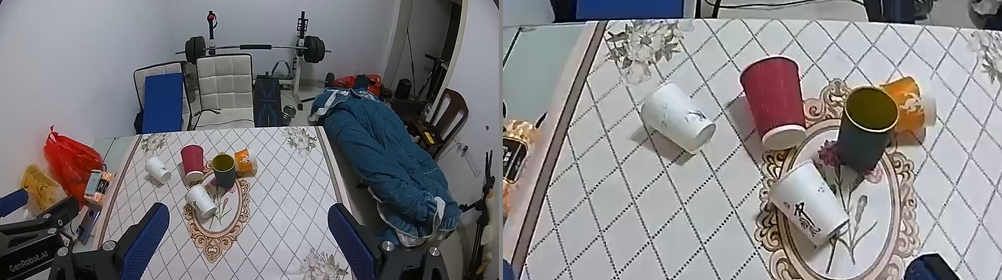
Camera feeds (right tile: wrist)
How far are the orange cup seen at (911,107) and the dark cup seen at (868,131) from each other? (Unit: millimetres) Return JSON.
Answer: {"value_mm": 108}
Give me the width of the red cup seen at (773,101), please. (Unit: millimetres) Return JSON.
Answer: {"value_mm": 73}
Looking at this photo, what's the depth of the orange cup seen at (911,107)? (Unit: millimetres) Return JSON.
Answer: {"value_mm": 597}
Tell me how far into the scene the dark cup seen at (868,131) sits, measured from the camera. (Unit: millimetres) Return JSON.
Answer: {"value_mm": 536}
Estimate the actual length of the red cup seen at (773,101). (Unit: millimetres) Return JSON.
Answer: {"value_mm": 126}
